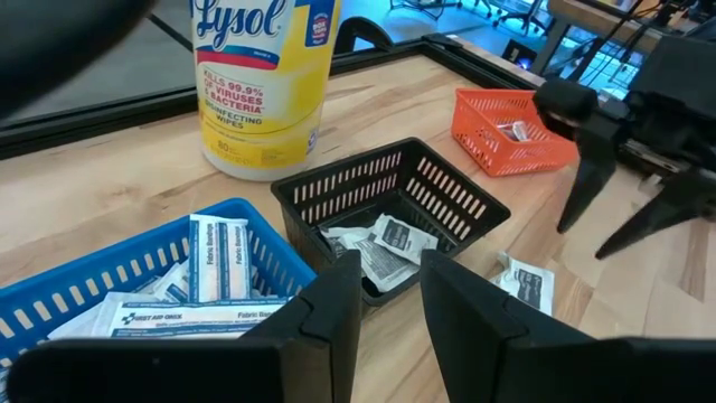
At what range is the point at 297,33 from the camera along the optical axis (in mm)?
251

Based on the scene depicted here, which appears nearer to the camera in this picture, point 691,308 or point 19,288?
point 19,288

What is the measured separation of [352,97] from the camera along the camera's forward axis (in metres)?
0.497

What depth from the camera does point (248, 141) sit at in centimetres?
30.2

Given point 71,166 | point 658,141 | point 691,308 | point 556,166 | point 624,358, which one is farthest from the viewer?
point 556,166

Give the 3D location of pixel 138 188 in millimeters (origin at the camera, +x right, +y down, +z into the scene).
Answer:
(-186, -14, 302)

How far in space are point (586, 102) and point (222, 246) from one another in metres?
0.273

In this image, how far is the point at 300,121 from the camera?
306mm

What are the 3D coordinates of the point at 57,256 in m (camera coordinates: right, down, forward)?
(-0.206, 0.035, 0.244)

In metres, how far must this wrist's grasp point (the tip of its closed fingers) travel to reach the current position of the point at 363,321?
0.164

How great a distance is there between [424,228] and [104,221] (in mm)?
262

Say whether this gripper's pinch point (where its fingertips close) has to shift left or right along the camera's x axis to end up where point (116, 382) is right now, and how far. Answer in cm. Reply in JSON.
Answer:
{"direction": "left", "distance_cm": 3.5}

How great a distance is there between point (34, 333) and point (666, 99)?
370 mm

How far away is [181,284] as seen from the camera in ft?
0.680

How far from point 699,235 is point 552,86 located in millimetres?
338

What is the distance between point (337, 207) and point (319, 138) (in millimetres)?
123

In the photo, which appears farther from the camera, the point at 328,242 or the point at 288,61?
the point at 328,242

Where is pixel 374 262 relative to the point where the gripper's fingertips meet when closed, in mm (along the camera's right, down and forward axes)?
(1, 25, 171)

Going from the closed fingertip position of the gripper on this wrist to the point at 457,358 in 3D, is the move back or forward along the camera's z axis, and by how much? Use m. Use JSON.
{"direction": "back", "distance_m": 0.031}

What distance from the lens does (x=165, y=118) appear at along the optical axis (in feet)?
1.232

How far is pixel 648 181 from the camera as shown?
20.02 inches

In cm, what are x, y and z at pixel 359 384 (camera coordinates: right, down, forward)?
(0.0, 11.3, 22.7)

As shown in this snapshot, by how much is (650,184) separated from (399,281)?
45.2cm

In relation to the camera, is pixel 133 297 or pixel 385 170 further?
pixel 385 170

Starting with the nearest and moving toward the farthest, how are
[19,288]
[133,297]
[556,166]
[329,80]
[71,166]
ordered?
[19,288] < [133,297] < [71,166] < [556,166] < [329,80]

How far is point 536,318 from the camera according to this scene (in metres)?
0.065

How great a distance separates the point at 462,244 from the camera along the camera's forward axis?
0.872 feet
